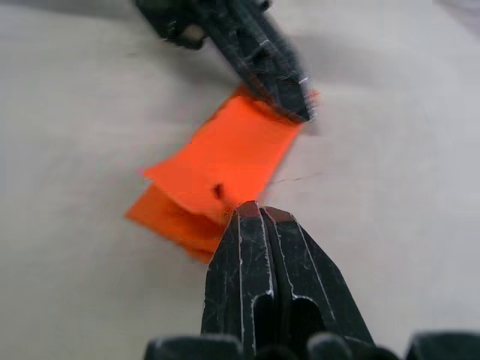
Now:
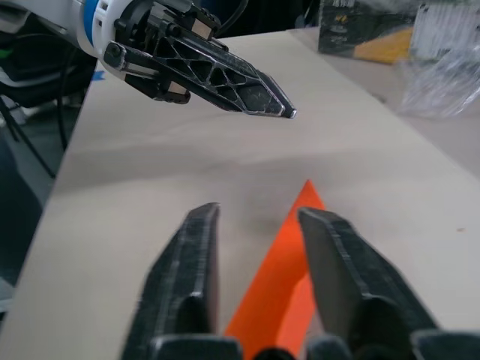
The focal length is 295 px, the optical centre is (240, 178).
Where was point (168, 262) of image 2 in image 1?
on the gripper
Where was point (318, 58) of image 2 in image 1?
out of view
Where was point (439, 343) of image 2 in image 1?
on the gripper
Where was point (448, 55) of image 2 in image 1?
out of view
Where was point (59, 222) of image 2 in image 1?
out of view
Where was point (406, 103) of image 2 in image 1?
out of view
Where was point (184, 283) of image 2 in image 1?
on the gripper
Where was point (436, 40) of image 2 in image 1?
out of view
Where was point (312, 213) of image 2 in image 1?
on the gripper
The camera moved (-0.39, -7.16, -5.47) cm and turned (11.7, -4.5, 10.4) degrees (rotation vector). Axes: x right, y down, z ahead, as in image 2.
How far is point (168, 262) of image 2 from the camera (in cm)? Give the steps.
Match in image 1: it moves with the camera, so can't triangulate
Depth by eye ≈ 6.6 cm
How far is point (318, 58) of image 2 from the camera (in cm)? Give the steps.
Match in image 1: out of view, so can't triangulate
Depth by eye ≈ 45.8 cm
